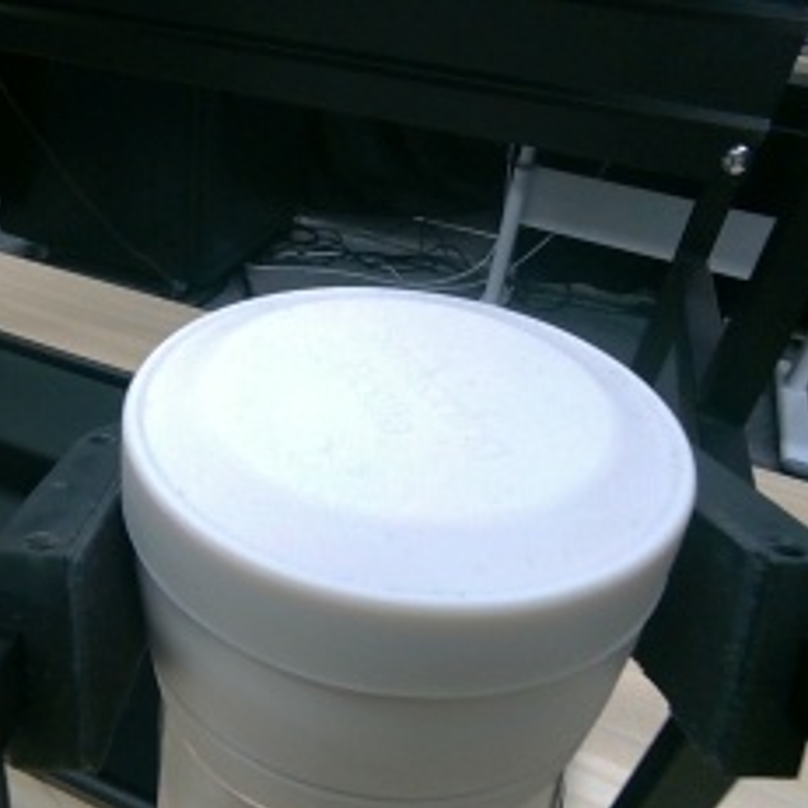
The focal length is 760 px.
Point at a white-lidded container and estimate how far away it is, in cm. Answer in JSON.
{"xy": [407, 491], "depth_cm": 6.8}
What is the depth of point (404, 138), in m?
2.309
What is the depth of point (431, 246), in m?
2.445
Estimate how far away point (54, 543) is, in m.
0.070
